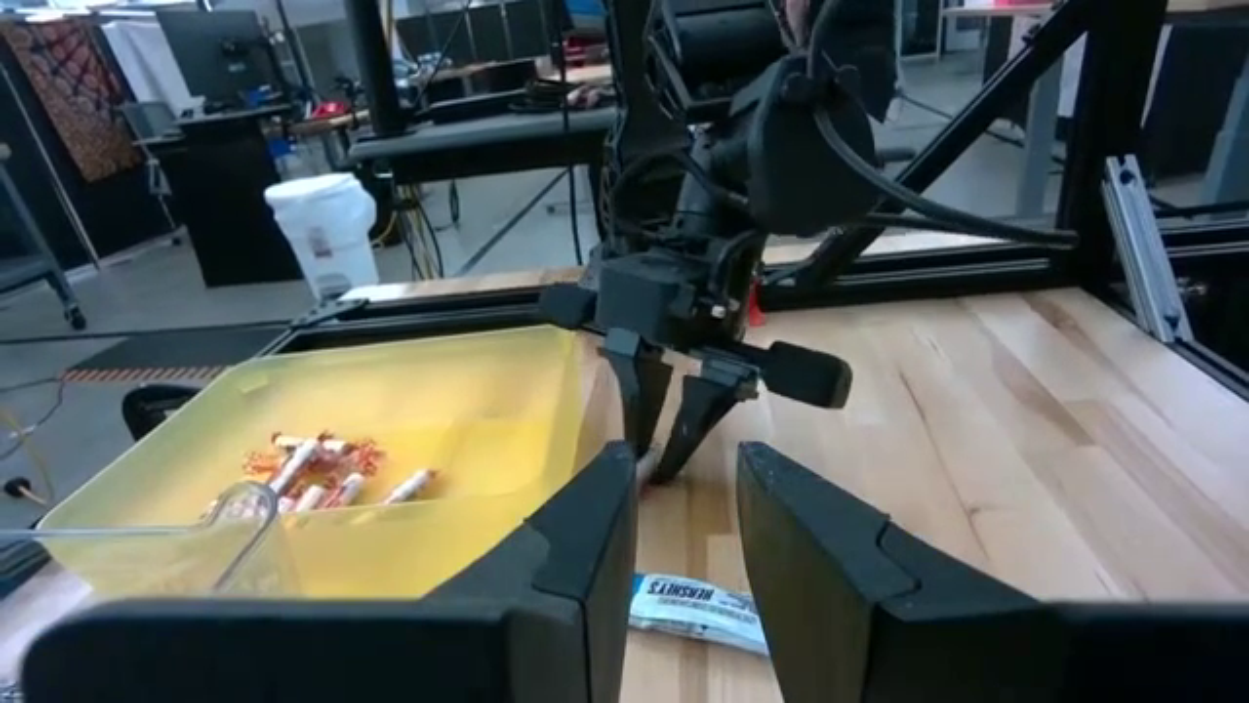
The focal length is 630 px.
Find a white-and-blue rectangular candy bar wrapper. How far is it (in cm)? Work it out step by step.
Position in the image: (697, 608)
Edges: (695, 640), (708, 582)
Size in pixels = √((708 - 695)² + (640 - 582)²) = 59 px
True size ≈ 2.7 cm
Distance = focal length · true size / size in pixels = 630 · 2.7 / 59 = 28.8 cm
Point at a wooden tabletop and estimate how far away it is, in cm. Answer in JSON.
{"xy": [1015, 448], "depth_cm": 35.8}
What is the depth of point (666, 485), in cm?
37.2
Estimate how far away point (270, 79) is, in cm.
386.1
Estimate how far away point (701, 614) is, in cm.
27.2
